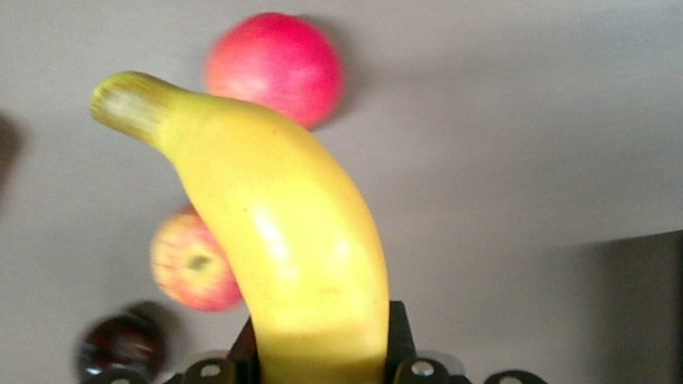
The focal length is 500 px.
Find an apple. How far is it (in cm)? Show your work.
Position in the image: (273, 61)
Edge pixels: (216, 42), (343, 87)
Size in pixels = √((343 - 216)² + (87 - 42)²) = 135 px
True size ≈ 7.6 cm
Distance = focal length · true size / size in pixels = 500 · 7.6 / 135 = 28.1 cm
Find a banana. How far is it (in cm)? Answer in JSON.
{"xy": [276, 199], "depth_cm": 11.8}
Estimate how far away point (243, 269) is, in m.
0.123
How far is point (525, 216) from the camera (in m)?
0.344
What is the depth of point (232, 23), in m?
0.333
